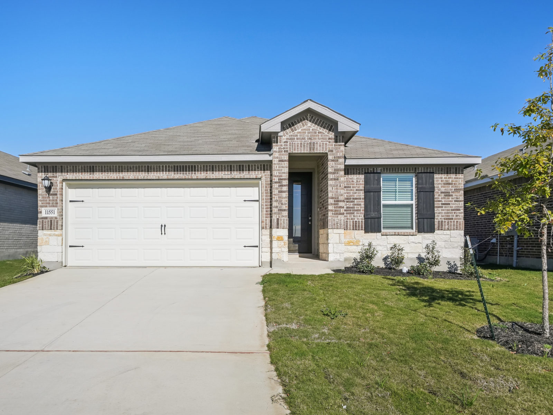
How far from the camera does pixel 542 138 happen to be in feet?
16.6

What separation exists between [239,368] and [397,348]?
2029 mm

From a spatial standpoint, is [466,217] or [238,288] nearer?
[238,288]

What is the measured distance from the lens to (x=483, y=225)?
1388 centimetres

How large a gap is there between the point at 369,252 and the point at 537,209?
517 centimetres

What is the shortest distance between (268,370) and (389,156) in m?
8.07

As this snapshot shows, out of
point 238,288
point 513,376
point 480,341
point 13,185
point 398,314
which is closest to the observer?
point 513,376

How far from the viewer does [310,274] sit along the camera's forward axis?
8.90m

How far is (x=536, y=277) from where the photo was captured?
9.62 metres

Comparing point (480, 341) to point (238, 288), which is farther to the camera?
point (238, 288)

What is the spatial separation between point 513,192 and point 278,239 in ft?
18.8

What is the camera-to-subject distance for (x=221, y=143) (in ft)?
35.9

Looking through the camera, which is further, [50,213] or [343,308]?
[50,213]

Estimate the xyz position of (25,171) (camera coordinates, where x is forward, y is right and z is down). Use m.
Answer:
(15.27, -10.91, -1.59)

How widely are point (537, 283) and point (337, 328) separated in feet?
22.1

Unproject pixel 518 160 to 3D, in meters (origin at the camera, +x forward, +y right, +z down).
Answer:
(5.03, 3.47, -0.68)

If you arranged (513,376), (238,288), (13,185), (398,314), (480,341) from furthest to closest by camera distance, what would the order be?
(13,185)
(238,288)
(398,314)
(480,341)
(513,376)

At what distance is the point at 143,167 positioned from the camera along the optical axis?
33.4ft

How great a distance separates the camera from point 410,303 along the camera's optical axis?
6551 millimetres

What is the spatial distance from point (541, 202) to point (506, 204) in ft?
1.83

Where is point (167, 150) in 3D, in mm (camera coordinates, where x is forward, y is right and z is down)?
(10391, -3240, -1694)

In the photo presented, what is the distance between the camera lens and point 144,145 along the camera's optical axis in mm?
10891

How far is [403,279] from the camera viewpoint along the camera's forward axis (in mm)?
8617
